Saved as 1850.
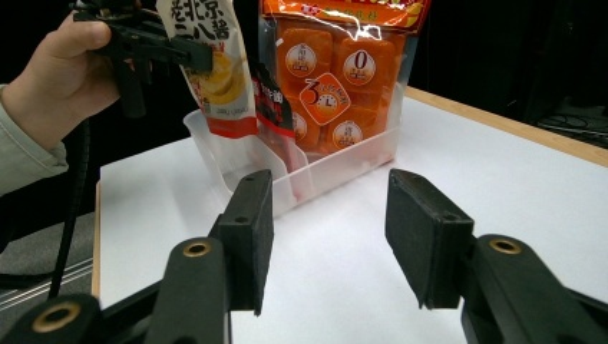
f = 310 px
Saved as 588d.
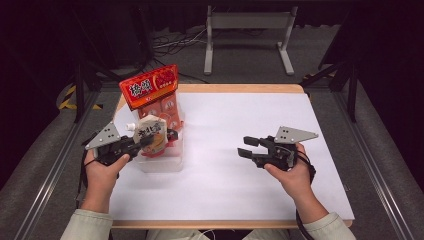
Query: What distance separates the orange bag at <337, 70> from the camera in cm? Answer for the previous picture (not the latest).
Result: 35.7cm.
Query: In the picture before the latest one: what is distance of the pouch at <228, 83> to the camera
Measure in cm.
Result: 29.1cm.
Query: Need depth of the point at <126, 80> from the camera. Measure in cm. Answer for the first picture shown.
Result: 33.4cm.
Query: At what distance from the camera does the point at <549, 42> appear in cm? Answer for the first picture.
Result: 124.6cm.
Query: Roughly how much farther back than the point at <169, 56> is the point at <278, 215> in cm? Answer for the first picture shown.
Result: 5.2cm.
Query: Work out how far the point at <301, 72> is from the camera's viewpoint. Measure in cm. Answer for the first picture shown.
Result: 36.5cm.
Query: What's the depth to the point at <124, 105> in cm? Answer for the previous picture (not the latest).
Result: 35.3cm.
